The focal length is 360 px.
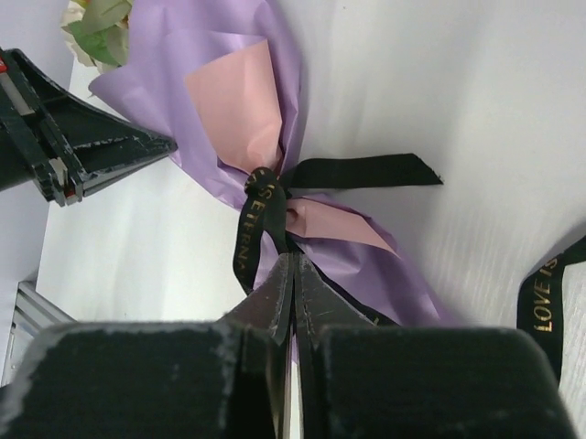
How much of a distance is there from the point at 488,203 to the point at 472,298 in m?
0.07

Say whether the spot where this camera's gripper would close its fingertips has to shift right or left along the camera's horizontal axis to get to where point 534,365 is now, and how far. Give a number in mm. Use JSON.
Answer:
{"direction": "right", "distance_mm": 22}

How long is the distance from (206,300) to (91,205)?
0.25 meters

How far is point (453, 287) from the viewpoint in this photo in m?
0.25

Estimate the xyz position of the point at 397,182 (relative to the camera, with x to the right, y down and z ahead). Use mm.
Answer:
(77, -31, 274)

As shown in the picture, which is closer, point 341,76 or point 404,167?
point 404,167

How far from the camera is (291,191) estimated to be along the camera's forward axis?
322mm

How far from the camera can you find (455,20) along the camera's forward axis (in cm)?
25.7

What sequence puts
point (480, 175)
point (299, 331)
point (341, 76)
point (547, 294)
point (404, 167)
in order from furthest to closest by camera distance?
point (341, 76)
point (404, 167)
point (480, 175)
point (547, 294)
point (299, 331)

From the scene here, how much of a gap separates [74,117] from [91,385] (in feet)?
0.95

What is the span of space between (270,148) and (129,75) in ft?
0.45

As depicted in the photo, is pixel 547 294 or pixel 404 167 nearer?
pixel 547 294

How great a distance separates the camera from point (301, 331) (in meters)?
0.07

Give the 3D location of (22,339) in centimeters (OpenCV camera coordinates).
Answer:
(-45.5, 19.5, 58.6)

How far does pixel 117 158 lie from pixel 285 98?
0.460 feet

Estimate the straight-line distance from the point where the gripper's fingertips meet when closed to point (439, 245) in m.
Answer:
0.15

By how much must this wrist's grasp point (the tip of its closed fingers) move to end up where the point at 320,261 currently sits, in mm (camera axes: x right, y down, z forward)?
(18, 11, 104)

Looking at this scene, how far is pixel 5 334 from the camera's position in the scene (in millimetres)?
597

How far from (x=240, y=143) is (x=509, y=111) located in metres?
0.19

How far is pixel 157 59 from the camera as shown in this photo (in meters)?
0.28

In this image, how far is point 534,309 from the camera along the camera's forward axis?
0.22 metres

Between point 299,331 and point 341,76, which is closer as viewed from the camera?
point 299,331

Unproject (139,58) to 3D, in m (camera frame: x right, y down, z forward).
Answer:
(-0.127, -0.133, 0.287)

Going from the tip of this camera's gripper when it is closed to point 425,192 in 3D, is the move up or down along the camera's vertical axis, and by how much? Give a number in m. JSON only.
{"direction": "up", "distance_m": 0.039}

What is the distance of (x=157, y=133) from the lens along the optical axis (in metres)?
0.30

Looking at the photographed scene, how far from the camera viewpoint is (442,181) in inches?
10.13

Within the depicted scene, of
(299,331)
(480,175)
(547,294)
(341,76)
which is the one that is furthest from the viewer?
(341,76)
